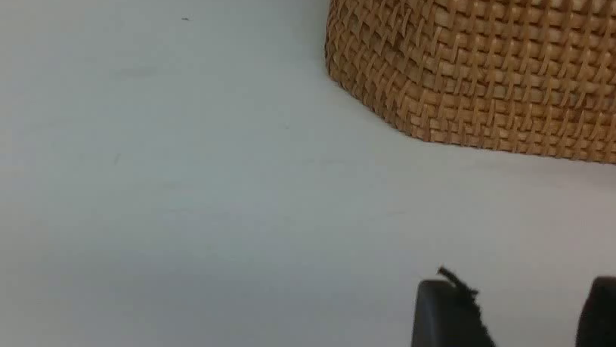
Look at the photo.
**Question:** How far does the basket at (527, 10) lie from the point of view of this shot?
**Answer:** Approximately 26.1 cm.

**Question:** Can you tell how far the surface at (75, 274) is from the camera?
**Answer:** Approximately 23.9 cm.

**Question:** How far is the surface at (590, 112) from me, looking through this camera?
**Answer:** Approximately 29.3 cm.

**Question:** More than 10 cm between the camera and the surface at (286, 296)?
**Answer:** Yes.

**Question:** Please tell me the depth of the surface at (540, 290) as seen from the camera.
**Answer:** Approximately 26.2 cm.

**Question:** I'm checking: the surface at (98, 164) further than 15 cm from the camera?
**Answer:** Yes.

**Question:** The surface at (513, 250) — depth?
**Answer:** Approximately 27.4 cm.

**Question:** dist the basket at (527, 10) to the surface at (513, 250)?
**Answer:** Approximately 9.2 cm.

